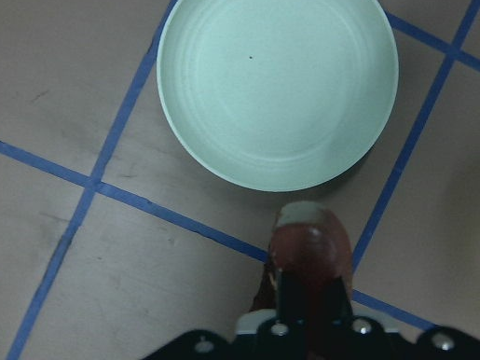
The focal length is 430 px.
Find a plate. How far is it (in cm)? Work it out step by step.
Pixel: (278, 54)
Endpoints: (157, 69), (397, 69)
Span in pixels = 397 - 157 = 240 px
True span ≈ 20.1 cm
Depth = focal length × true span / span in pixels = 430 × 20.1 / 240 = 36.0 cm
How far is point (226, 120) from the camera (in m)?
0.375
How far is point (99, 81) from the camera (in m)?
0.364
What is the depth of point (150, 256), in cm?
37.8
